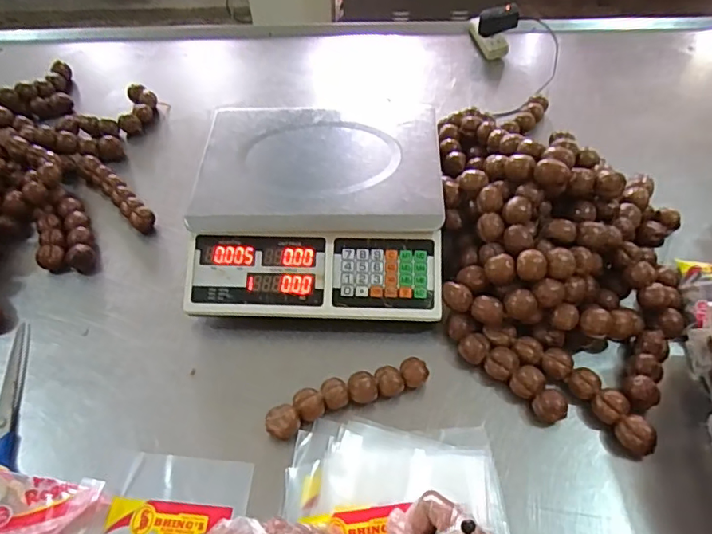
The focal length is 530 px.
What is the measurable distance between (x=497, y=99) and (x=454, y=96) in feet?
0.245

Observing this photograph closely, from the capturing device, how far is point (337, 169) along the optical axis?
700mm

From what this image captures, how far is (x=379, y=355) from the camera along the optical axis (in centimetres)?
65.0

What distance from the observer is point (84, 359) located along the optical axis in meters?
0.649

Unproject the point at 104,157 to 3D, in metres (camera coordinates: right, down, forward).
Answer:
(-0.421, -0.183, 0.863)

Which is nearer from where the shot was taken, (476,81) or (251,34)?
(476,81)

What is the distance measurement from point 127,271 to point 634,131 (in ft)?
2.750

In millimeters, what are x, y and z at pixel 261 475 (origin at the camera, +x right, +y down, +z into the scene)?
(-102, 223, 560)

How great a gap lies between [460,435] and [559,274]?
0.705 feet

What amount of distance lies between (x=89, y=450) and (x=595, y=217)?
0.671 m

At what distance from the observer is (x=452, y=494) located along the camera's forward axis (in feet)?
1.765

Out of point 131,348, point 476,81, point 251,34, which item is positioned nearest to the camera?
point 131,348

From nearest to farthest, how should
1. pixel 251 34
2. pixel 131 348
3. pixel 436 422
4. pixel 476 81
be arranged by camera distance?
pixel 436 422
pixel 131 348
pixel 476 81
pixel 251 34

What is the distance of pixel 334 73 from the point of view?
103.0 cm

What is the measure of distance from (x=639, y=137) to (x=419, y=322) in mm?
527

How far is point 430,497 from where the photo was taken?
1.545 feet

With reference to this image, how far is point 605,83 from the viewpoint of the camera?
97.2cm

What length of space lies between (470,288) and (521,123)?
0.365m

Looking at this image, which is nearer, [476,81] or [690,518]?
[690,518]

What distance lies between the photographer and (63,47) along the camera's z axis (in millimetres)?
1164

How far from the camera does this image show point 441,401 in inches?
24.09

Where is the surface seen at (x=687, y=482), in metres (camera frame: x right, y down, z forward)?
(0.372, 0.242, 0.604)
